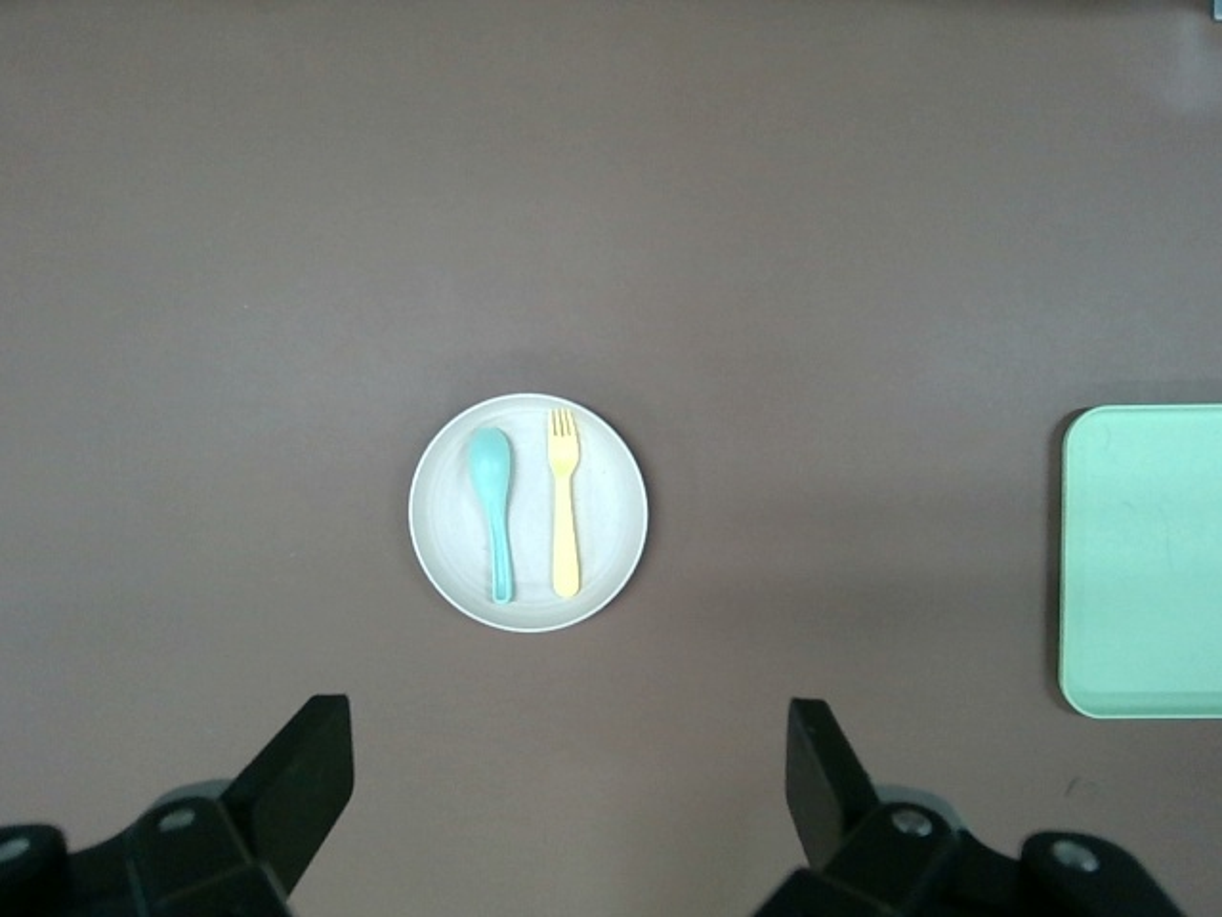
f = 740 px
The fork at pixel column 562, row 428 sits 62.5 cm from the camera.
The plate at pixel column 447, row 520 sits 63.6 cm from the camera.
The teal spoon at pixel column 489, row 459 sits 61.9 cm from the camera.
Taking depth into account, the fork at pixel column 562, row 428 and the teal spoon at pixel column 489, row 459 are 6.6 cm apart.
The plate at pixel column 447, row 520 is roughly 20.0 cm across.
